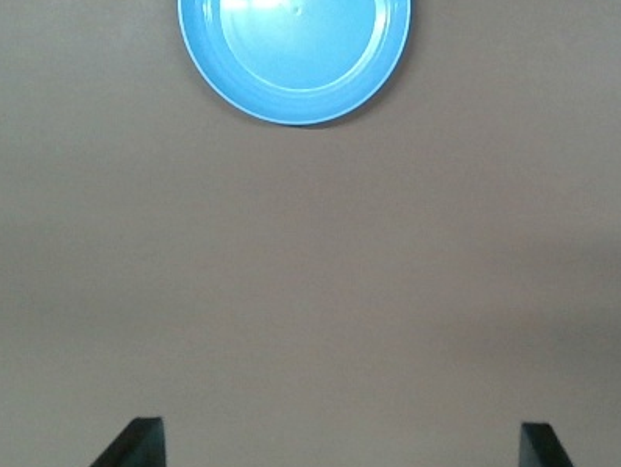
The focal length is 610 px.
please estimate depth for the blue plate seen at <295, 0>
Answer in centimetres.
53.0 centimetres

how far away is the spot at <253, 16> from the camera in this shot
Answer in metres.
0.538 metres

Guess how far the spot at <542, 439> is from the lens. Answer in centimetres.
13.0 centimetres

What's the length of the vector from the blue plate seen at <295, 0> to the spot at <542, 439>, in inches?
18.8 inches

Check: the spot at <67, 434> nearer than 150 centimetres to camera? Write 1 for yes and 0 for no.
1

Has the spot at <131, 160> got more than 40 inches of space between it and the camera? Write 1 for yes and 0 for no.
0

